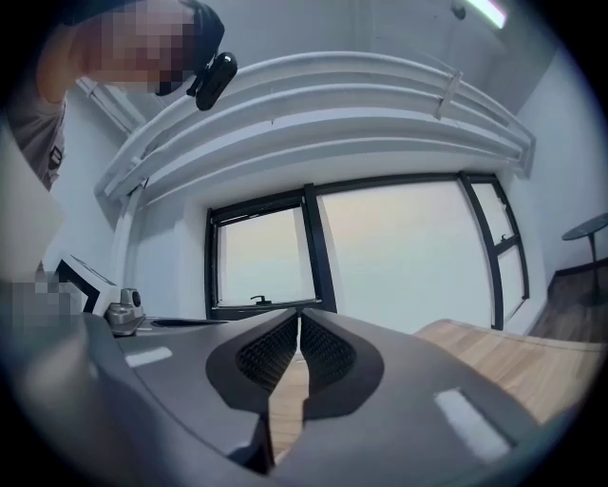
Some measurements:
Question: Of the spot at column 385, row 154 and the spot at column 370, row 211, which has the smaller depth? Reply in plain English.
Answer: The spot at column 385, row 154 sits closer.

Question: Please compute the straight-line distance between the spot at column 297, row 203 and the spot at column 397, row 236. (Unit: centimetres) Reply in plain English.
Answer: 77.6 cm or so.

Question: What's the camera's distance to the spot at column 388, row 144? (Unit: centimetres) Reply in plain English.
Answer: The depth is 79.0 cm.

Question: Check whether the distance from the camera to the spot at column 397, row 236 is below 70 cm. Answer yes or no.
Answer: No

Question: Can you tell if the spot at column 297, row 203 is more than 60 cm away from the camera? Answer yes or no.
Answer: Yes

